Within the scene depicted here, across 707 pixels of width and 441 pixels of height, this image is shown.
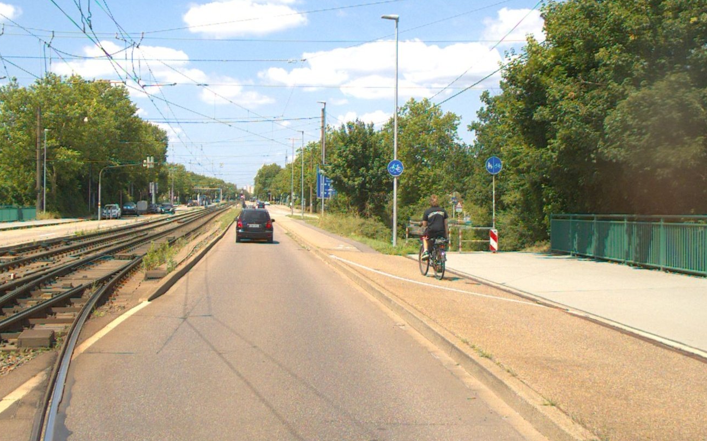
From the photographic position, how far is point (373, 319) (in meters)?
12.5

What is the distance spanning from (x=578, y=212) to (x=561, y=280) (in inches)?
513

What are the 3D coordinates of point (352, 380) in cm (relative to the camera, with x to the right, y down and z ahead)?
(-1, 137, 797)

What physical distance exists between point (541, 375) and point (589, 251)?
68.3 feet

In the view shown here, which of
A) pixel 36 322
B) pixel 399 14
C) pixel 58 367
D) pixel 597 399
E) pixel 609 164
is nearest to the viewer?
pixel 597 399

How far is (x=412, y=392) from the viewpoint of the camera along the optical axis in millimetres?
7443

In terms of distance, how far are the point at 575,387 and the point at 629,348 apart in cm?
299

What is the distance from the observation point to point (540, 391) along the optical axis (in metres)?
7.04

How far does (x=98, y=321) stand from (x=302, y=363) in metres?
3.66

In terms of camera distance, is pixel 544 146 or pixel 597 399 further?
pixel 544 146

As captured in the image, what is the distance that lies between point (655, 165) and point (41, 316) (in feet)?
53.1

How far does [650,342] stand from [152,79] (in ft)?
74.4

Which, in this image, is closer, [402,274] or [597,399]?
[597,399]

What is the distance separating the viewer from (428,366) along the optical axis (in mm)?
8683

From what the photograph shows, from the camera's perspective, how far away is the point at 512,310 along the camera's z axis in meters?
13.2

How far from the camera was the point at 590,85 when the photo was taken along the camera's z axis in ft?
85.1

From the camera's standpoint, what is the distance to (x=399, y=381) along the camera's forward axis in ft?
26.1

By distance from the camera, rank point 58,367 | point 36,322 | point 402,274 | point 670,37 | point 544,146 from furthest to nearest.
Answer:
point 544,146 > point 670,37 > point 402,274 > point 36,322 > point 58,367

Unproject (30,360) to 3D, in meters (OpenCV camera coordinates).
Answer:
(-3.07, 1.27, 8.20)

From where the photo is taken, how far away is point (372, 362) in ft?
29.3

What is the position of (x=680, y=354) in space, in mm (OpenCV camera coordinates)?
(3506, 1369, 9743)

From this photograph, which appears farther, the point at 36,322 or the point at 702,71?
the point at 702,71

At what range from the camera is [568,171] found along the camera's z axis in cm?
2981
